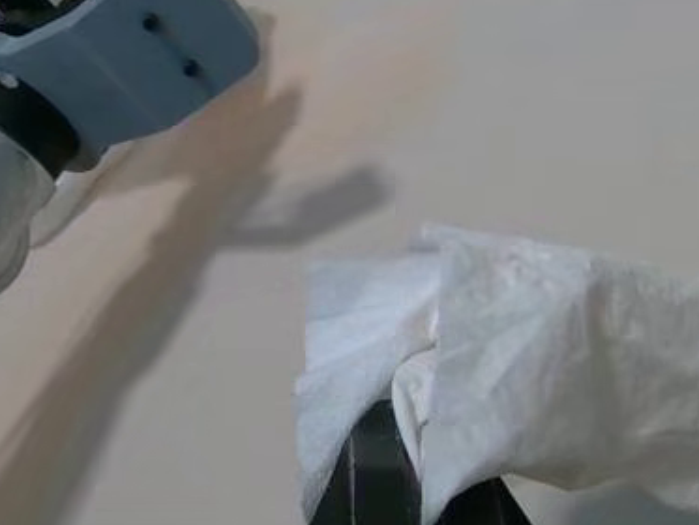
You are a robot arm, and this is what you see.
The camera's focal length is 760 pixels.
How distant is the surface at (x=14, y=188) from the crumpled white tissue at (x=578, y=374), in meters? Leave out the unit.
0.231
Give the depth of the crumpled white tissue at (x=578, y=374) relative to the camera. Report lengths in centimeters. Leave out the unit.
9.3
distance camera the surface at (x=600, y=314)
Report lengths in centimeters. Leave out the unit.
9.7
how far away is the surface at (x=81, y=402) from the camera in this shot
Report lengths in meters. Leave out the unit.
0.384
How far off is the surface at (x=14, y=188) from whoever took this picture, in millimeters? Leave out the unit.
267
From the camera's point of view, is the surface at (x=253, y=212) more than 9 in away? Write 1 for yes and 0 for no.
1
